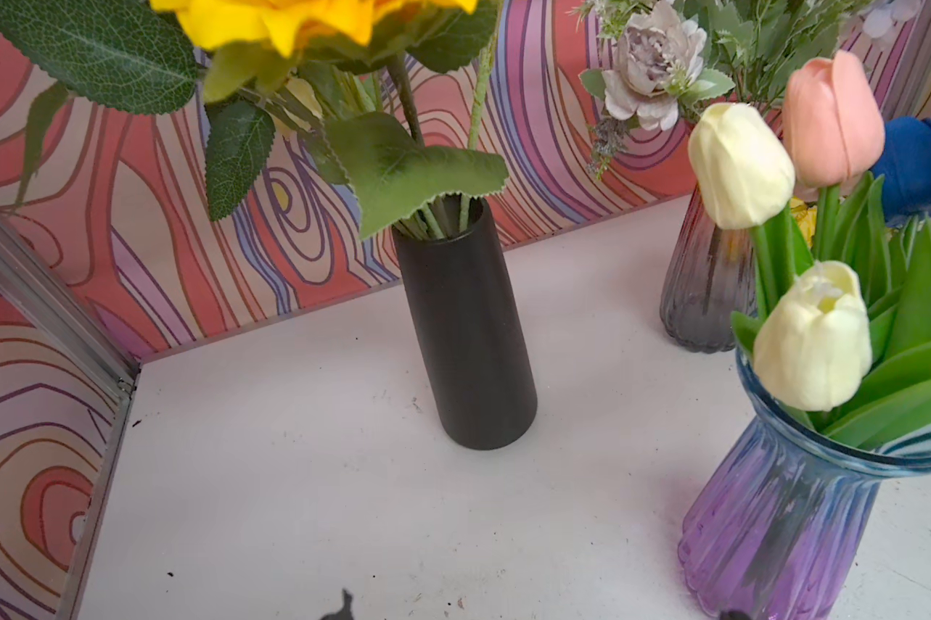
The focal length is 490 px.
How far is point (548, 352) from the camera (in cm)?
54.1
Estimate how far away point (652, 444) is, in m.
0.45
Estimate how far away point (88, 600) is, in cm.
40.9
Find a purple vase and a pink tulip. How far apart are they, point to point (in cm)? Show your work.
Purple vase: at (776, 518), depth ≈ 25.9 cm
Pink tulip: at (834, 125), depth ≈ 18.0 cm
Gap across the image ≈ 16.0 cm
Depth gap = 25.9 - 18.0 = 7.9 cm
Distance = sqrt(gap across the image^2 + depth gap^2) = sqrt(16.0^2 + 7.9^2) = 17.8 cm
